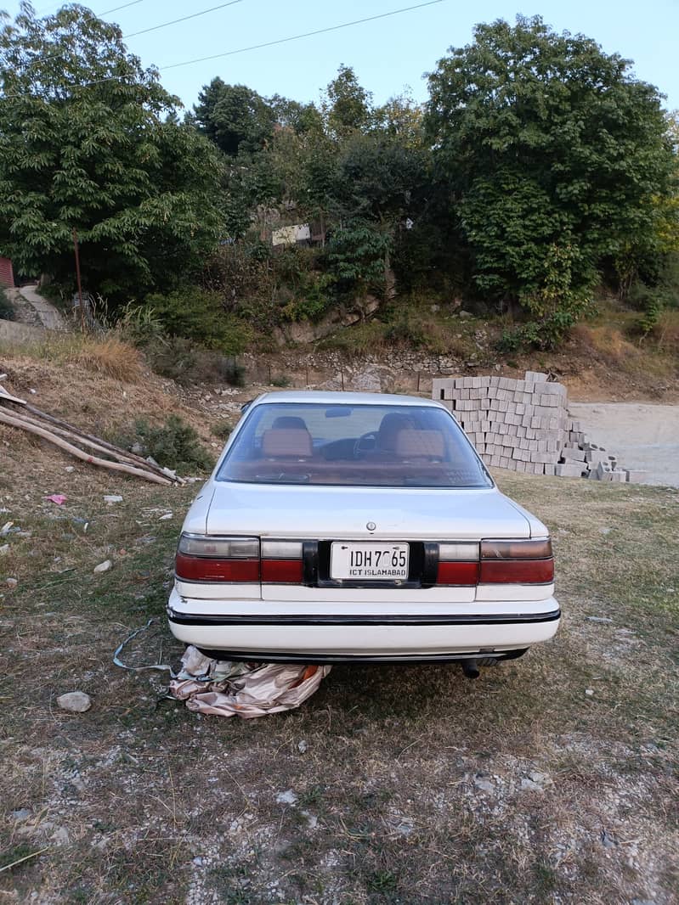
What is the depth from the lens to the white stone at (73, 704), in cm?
260.2
